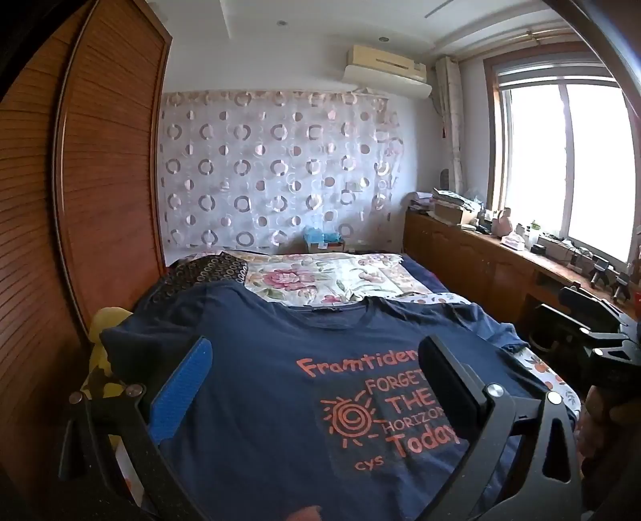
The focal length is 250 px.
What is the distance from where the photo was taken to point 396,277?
1.282 m

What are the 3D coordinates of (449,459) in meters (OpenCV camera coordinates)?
(0.147, 0.203, 0.179)

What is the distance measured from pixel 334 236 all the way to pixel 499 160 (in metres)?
1.634

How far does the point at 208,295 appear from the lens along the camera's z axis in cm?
36.4

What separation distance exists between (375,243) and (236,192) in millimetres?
1362

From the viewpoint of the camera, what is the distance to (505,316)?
1.193 m

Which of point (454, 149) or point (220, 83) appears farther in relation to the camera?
point (454, 149)

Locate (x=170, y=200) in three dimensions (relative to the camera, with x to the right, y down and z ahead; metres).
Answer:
(-1.245, -0.610, 1.852)

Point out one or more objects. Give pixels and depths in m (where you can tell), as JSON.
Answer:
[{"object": "navy T-shirt", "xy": [281, 341], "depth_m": 0.366}, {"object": "cluttered wooden cabinet", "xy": [501, 257], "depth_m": 1.235}, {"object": "dark patterned cloth", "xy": [208, 269], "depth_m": 0.438}, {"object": "wooden wardrobe", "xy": [80, 200]}]

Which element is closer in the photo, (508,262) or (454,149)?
(508,262)

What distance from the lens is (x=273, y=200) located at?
2031 mm

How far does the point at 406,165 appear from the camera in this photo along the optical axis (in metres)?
2.111

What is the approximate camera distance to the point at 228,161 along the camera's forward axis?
183.7 cm

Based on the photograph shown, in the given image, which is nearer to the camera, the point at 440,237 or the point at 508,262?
the point at 508,262

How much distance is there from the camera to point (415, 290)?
115.4cm

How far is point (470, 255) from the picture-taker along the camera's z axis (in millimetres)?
1506

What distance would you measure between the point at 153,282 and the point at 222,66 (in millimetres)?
1882

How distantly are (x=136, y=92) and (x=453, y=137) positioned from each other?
2.366 m
